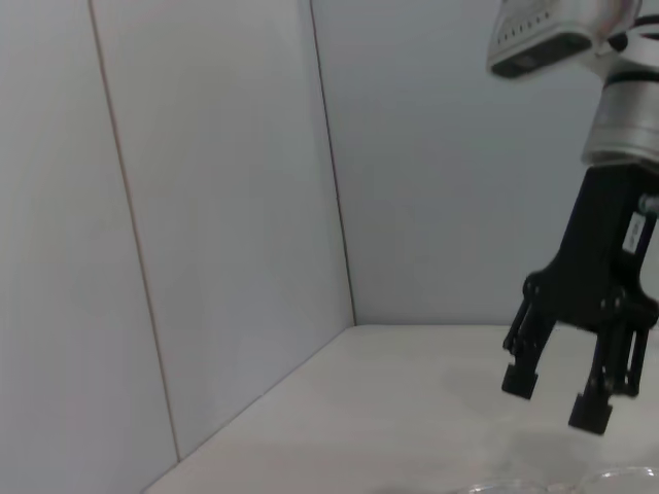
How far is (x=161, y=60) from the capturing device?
1.791 ft

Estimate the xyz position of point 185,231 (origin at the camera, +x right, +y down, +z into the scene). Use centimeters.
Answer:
(-12.4, -1.7, 56.7)

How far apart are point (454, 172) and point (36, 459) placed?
1.810 ft

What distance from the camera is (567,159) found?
717 mm

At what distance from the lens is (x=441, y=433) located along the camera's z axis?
0.579m

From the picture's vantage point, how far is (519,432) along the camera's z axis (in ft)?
1.853

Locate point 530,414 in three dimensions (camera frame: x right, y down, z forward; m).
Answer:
(0.196, 0.155, 0.597)

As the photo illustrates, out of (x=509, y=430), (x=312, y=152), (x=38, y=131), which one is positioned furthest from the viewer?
(x=312, y=152)

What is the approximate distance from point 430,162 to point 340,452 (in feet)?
1.262

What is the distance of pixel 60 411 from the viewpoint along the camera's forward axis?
452mm

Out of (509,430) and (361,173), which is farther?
(361,173)

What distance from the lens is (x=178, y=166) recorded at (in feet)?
1.838

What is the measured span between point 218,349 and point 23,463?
0.716ft

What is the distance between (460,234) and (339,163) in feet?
0.612

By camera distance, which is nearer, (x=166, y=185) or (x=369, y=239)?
(x=166, y=185)

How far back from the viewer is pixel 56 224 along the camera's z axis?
0.440m

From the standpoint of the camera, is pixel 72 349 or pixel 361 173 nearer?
pixel 72 349

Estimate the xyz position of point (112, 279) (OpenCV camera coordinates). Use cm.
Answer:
(-16.3, 2.3, 48.8)

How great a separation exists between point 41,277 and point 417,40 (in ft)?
1.704

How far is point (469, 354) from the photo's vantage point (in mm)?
753

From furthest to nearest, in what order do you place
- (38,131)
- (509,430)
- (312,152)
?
(312,152) > (509,430) > (38,131)

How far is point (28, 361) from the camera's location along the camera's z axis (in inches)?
16.76

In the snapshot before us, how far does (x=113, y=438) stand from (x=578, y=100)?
1.897ft
